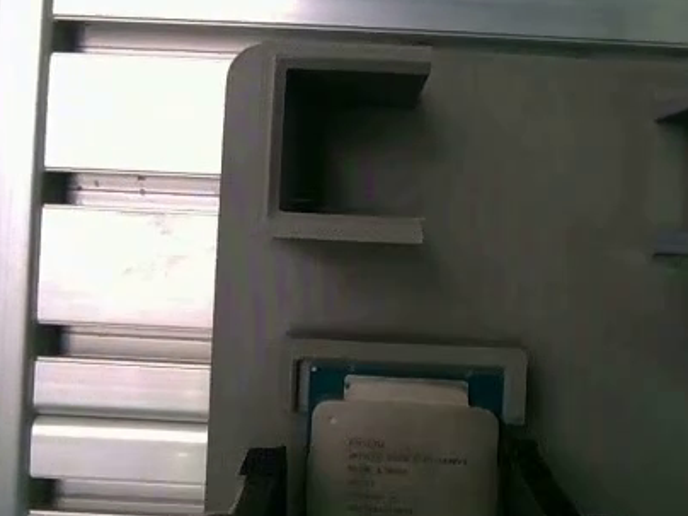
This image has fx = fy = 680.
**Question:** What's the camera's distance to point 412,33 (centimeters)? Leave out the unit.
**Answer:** 17.2

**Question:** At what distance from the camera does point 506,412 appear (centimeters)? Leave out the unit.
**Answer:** 15.9

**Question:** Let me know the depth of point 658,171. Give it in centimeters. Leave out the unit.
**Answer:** 16.6

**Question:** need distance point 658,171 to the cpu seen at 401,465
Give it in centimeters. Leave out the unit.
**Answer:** 9.5

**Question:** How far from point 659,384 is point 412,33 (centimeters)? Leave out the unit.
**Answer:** 10.9

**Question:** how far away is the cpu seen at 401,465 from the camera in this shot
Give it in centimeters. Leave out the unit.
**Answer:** 15.6

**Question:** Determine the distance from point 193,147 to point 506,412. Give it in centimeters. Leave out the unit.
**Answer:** 10.2

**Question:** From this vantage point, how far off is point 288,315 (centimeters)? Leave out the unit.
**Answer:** 17.0

